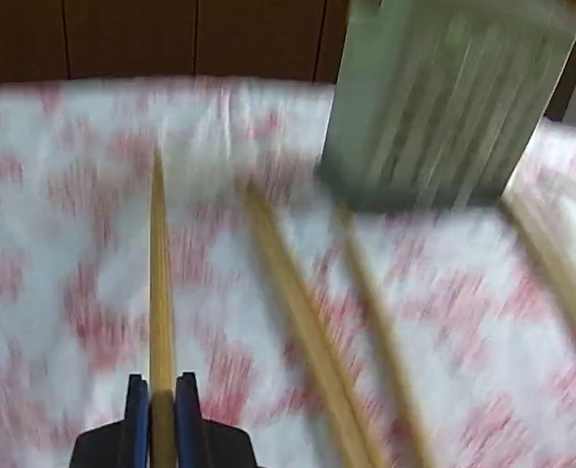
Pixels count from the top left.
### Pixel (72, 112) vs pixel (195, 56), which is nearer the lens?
pixel (72, 112)

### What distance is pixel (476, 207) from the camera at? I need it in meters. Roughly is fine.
0.31

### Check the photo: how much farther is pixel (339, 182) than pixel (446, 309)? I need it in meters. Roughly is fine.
0.04

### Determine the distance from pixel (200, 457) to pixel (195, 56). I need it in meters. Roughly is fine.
1.43

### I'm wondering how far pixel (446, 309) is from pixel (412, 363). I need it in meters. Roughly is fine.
0.04

